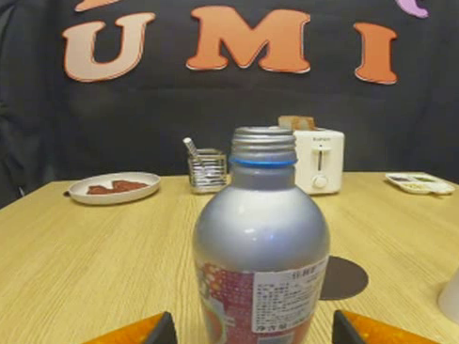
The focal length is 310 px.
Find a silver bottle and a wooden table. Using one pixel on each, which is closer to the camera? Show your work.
Silver bottle: at (260, 255), depth ~ 11.9 cm
Wooden table: at (37, 274), depth ~ 27.2 cm
Depths: 11.9 < 27.2
Answer: silver bottle
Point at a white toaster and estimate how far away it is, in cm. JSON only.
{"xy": [318, 160], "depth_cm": 54.8}
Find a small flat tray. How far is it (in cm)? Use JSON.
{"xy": [419, 183], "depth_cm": 58.7}
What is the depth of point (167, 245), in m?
0.347
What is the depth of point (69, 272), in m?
0.284
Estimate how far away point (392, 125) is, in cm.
69.1
